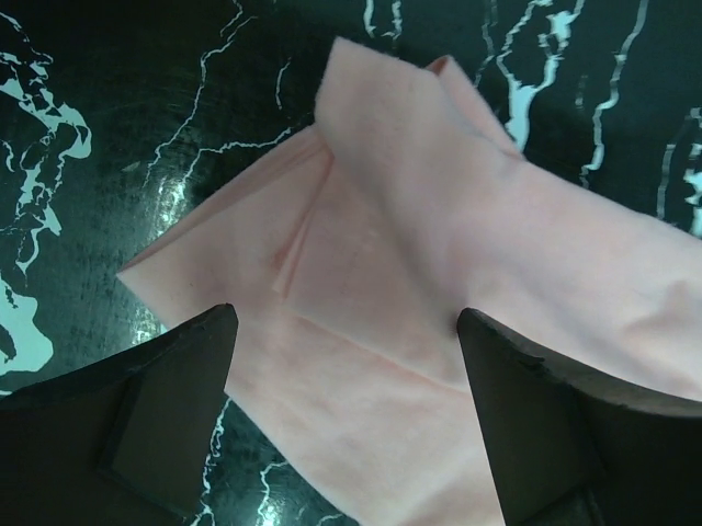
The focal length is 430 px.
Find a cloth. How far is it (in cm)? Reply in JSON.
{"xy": [400, 214], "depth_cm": 15.2}
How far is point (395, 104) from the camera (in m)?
0.140
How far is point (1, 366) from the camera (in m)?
0.157
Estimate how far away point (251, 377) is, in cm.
17.0
